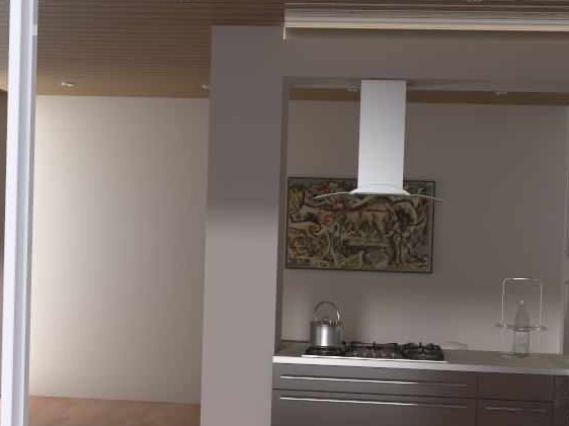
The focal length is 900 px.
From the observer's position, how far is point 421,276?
25.4ft

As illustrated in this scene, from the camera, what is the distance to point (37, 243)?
808 centimetres

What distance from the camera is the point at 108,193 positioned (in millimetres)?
8027

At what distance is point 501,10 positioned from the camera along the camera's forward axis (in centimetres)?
442

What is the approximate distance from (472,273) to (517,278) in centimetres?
259

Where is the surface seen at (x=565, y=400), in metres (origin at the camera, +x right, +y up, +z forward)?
(1.48, -0.99, 4.69)

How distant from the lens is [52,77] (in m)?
7.03

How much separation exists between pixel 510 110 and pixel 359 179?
321 cm

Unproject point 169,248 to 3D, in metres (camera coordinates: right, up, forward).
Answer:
(-1.02, -0.32, 7.97)

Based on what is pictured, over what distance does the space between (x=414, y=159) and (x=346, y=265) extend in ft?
3.58

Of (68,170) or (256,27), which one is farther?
(68,170)

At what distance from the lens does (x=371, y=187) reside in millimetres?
4944

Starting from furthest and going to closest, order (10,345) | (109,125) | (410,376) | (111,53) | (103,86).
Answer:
(109,125)
(103,86)
(111,53)
(410,376)
(10,345)

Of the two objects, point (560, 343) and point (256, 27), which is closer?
point (256, 27)

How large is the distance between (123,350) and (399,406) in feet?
12.6

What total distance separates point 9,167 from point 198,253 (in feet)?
21.1

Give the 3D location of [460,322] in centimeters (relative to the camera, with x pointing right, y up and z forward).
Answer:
(152, -95, 772)

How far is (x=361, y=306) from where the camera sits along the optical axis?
7800 mm

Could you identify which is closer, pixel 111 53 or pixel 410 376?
pixel 410 376

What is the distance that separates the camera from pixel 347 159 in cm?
783

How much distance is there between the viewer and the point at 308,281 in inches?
309

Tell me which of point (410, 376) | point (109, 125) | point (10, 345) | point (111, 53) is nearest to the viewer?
point (10, 345)

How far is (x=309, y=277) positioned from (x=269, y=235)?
9.74 feet
